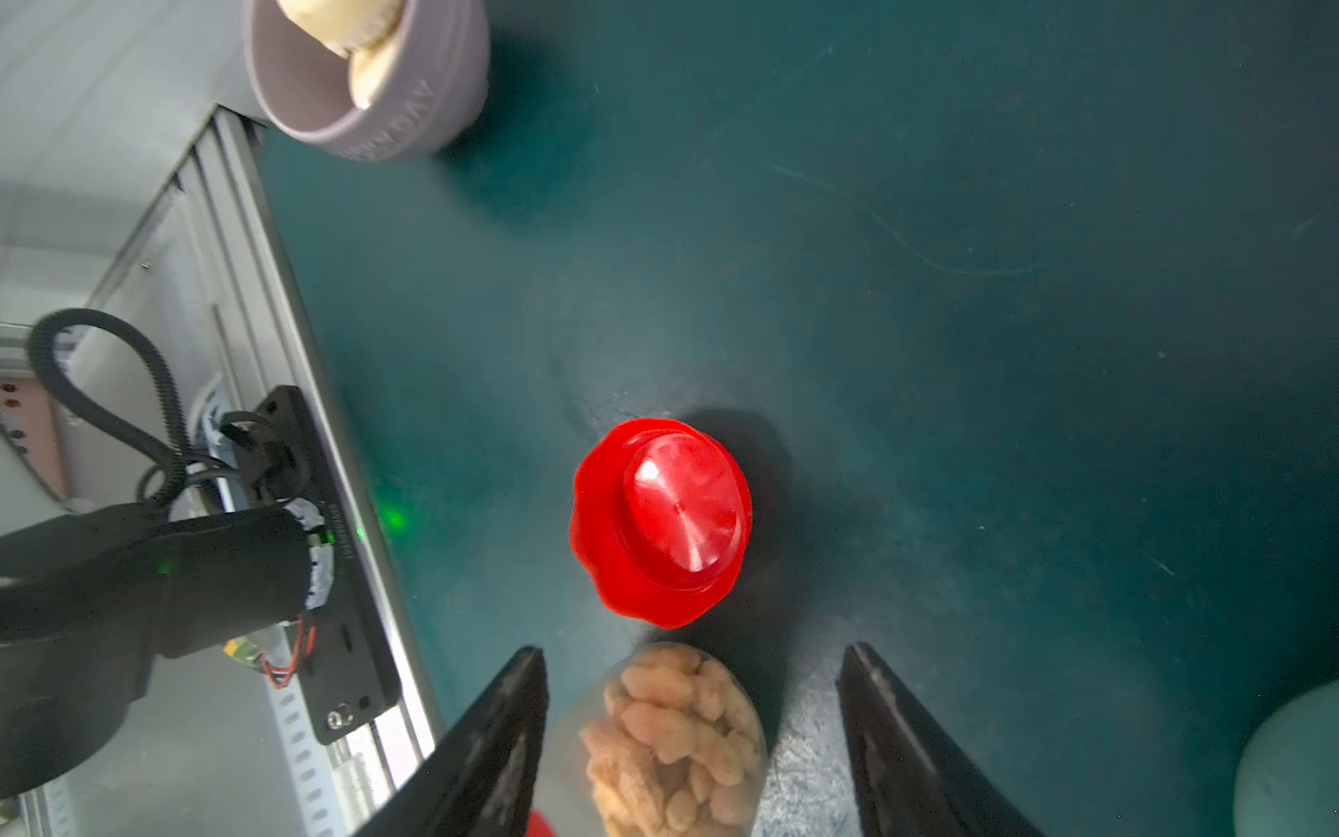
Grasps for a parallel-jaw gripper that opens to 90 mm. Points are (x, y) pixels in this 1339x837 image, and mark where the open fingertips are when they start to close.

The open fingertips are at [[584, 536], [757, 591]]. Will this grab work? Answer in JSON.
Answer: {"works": true}

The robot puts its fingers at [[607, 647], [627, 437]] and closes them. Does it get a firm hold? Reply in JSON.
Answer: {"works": false, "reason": "finger_hits_object"}

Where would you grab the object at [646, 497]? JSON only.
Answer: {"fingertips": [[635, 410], [711, 626]]}

